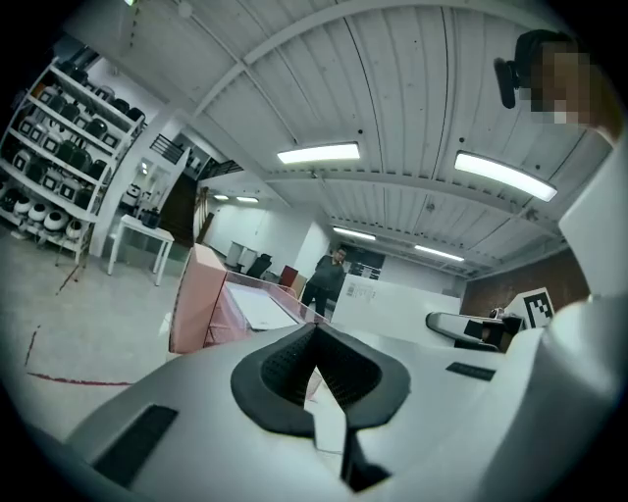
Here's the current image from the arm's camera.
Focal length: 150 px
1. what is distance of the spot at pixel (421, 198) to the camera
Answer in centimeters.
211.0 centimeters.
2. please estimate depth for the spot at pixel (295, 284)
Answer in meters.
Approximately 3.564 meters.
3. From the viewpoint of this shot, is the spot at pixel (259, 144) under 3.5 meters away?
Yes.
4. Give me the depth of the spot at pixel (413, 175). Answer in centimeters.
177.0 centimeters.
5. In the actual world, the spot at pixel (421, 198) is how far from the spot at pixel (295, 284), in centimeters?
About 319.8 centimeters.
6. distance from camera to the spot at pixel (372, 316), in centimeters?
It's 20.9 centimeters away.
